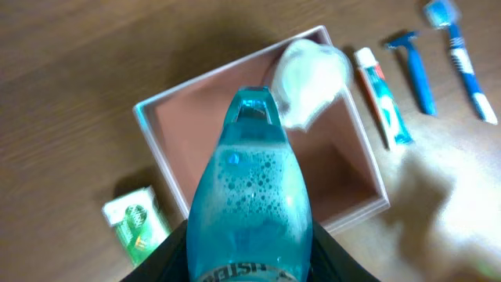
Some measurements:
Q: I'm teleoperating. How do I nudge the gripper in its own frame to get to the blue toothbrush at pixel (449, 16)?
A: 26.0 cm right; 7.5 cm up; 29.8 cm forward
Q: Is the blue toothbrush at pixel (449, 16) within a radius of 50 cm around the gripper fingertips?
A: yes
